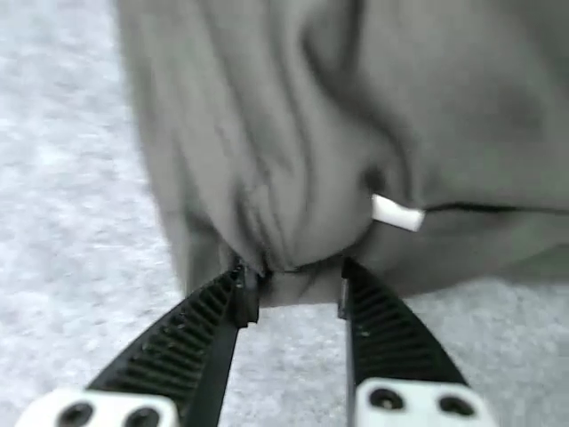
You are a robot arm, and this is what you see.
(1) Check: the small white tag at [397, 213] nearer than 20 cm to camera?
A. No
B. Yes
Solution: B. Yes
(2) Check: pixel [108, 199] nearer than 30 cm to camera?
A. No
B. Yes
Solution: B. Yes
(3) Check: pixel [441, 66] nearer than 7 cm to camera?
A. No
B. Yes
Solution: A. No
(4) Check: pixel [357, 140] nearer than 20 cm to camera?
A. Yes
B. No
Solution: A. Yes
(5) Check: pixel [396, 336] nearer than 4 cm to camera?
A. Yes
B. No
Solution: B. No
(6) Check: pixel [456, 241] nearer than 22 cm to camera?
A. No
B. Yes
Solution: B. Yes
